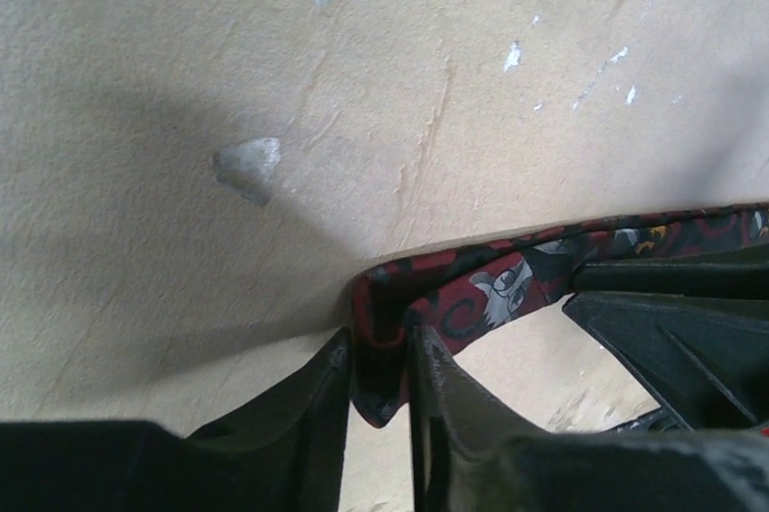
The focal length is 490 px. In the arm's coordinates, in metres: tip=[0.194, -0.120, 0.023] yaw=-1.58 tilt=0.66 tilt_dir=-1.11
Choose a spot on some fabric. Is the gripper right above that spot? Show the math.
Fabric: at (454, 292)
Where the gripper would land: (388, 336)
Gap right in the image ≈ 0.029 m
Gap up in the image ≈ 0.002 m
Image right, in the arm's axes = (cos(yaw), sin(yaw)) = (cos(-1.58), sin(-1.58)) = (-0.009, -1.000)
Image up, in the arm's axes = (-sin(yaw), cos(yaw)) = (1.000, -0.009)
Move = gap right × image right + gap up × image up = 0.029 × (-0.009, -1.000) + 0.002 × (1.000, -0.009) = (0.002, -0.029) m
New position = tip + move = (0.194, -0.120) + (0.002, -0.029) = (0.196, -0.149) m
Distance to move = √(0.002² + (-0.029)²) = 0.029 m
Lined up (within 0.02 m)? 0.029 ≥ 0.02, so no
